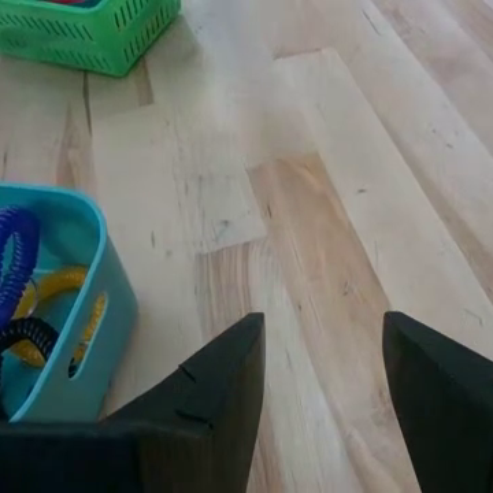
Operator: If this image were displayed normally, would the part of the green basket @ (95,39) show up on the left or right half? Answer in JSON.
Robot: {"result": "left"}
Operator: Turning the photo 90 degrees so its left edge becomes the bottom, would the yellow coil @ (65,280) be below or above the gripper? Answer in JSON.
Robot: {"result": "below"}
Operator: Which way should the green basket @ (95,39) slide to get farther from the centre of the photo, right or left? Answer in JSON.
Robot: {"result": "left"}
